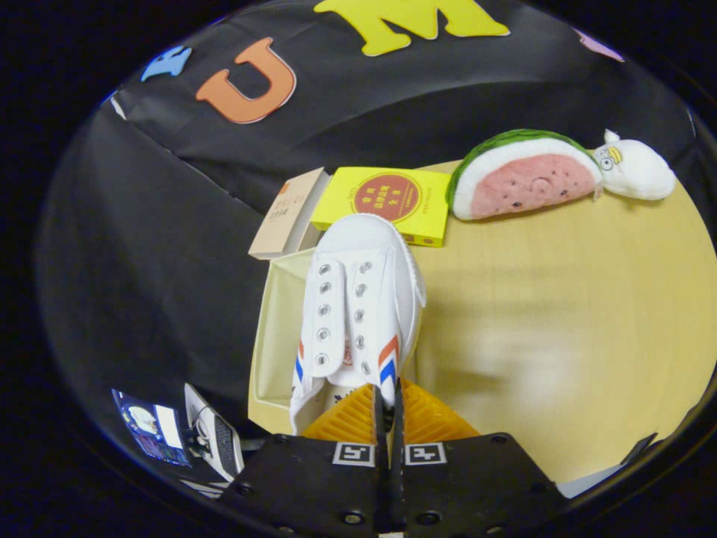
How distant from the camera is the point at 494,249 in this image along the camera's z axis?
0.36 meters

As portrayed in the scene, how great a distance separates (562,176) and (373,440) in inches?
16.80

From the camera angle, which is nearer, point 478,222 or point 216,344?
point 478,222

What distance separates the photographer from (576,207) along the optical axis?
28.9 cm

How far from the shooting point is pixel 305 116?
502 millimetres

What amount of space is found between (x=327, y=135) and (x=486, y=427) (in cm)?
79.8

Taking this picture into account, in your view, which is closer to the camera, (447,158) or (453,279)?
(453,279)

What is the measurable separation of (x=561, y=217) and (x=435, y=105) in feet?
1.29

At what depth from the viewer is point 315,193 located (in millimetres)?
561

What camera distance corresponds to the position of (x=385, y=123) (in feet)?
1.61

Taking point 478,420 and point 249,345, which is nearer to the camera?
point 478,420

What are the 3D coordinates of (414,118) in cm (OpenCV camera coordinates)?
(11.6, -41.7, 45.7)

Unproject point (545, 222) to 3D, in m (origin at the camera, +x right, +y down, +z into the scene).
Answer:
(0.321, -0.099, 0.319)

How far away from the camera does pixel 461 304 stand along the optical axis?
35.1cm

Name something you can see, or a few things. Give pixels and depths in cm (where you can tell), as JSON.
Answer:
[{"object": "wooden table", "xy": [568, 314], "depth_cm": 23.9}, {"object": "tan carton", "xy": [288, 214], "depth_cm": 54.9}, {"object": "small screen", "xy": [153, 430]}, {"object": "open cream storage box", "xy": [274, 337], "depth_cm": 36.0}, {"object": "white canvas shoe", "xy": [358, 305]}, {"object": "watermelon plush", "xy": [526, 175], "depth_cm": 26.9}]

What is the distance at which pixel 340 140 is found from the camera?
569mm

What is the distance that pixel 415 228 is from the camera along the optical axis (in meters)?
0.40

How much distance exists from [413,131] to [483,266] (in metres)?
0.42
